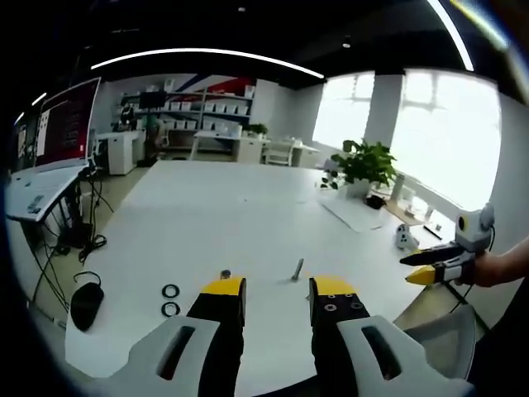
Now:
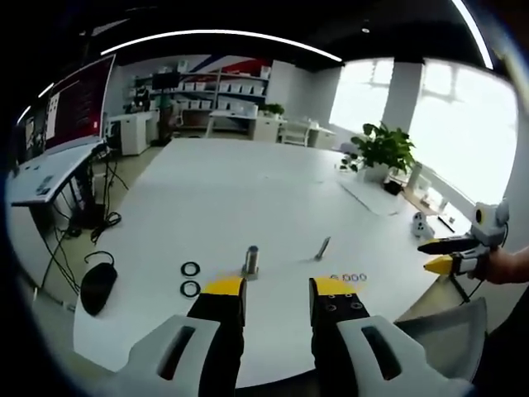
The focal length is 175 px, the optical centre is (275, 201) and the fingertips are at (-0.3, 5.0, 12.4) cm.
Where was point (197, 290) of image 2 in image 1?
[177, 310]
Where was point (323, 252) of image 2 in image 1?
[299, 273]
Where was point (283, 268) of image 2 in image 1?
[260, 289]
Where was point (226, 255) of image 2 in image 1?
[205, 277]
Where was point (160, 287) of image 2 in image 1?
[143, 307]
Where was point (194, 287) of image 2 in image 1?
[174, 308]
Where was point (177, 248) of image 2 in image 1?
[159, 271]
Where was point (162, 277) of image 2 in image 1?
[145, 298]
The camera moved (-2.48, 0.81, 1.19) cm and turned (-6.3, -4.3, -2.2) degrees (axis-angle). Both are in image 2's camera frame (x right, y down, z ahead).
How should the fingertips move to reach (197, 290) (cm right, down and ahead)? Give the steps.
In image 1: (177, 310)
Lens distortion: too large to triangulate
Depth: about 24.1 cm
Right of the camera: about -12.8 cm
Down from the camera: about 14.6 cm
Offset = (right, down, depth) - fingertips = (-12.8, 14.6, 24.1) - (-0.3, 5.0, 12.4) = (-12.5, 9.6, 11.7) cm
If I closed now, would that point be between the fingertips? no
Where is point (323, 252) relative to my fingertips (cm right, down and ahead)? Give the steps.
In image 1: (299, 273)
Lens distortion: small
With the camera's turn undone = (299, 273) rotated by (6.3, 4.3, 2.2) degrees = (309, 253)
Parallax in x = 309 - 323 = -14 px
Pixels from centre = 309 - 275 = 34 px
Depth = (focal length * move right - pixels from centre * move ahead) / parallax = (175 * (-2.48) - 34 * 1.19) / (-14) = (-434 - 40.46) / (-14) = -474.46 / (-14) = 33.9 cm
Right of the camera: about 9.9 cm
Down from the camera: about 10.5 cm
Offset = (right, down, depth) - fingertips = (9.9, 10.5, 33.9) - (-0.3, 5.0, 12.4) = (10.2, 5.5, 21.5) cm
If I closed now, would that point be between the fingertips? no
